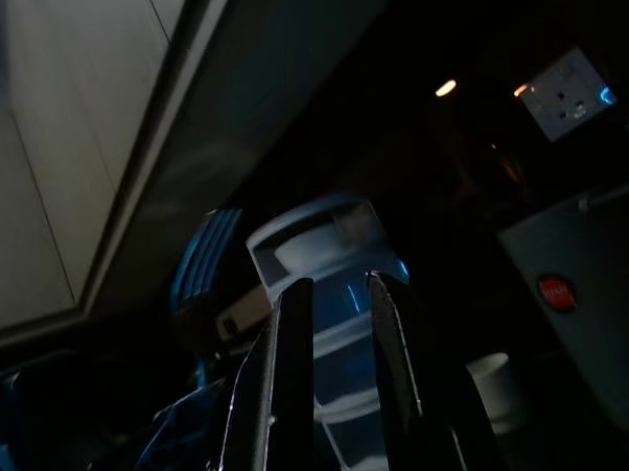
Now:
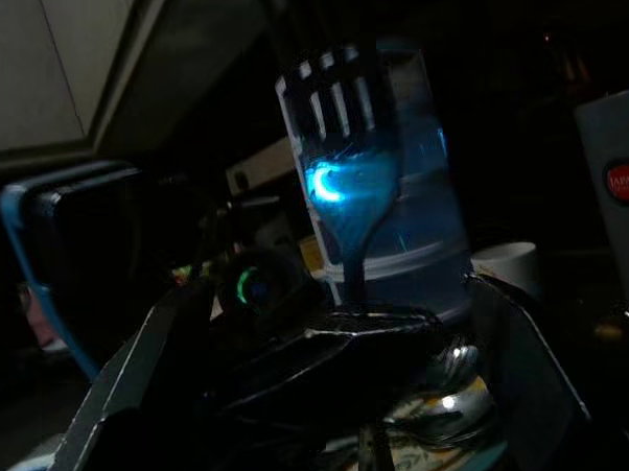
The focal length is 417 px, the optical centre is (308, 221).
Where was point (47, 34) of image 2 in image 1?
[44, 216]
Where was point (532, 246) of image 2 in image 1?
[505, 358]
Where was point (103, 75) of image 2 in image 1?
[94, 247]
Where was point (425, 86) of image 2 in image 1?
[378, 224]
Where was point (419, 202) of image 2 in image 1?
hidden
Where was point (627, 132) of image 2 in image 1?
[542, 250]
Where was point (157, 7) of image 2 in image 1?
[139, 190]
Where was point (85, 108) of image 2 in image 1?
[77, 276]
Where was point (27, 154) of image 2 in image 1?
[19, 327]
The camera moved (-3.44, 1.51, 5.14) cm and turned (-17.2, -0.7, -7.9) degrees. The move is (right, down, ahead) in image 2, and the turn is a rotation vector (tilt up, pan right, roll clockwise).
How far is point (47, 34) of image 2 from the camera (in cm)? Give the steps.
In image 1: (44, 216)
Lens distortion: small
Without the rotation = (44, 216) rotated by (17.2, 0.7, 7.9) degrees = (47, 48)
Disparity in y = 48 - 34 = 14 px
Pixels from centre = 48 - 221 = -173 px
Depth = (focal length × move down - pixels from centre × move ahead) / disparity = (417 × 1.51 - (-173) × 5.14) / 14 = (629.67 - (-889.22)) / 14 = 1518.89 / 14 = 108.5 cm
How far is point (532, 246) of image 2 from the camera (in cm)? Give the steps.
In image 1: (505, 358)
Lens distortion: small
Without the rotation = (505, 358) rotated by (17.2, 0.7, 7.9) degrees = (488, 253)
Disparity in x = 488 - 532 = -44 px
Pixels from centre = 488 - 308 = 180 px
Depth = (focal length × move right - pixels from centre × move ahead) / disparity = (417 × (-3.44) - 180 × 5.14) / (-44) = (-1434.48 - 925.2) / (-44) = -2359.68 / (-44) = 53.6 cm
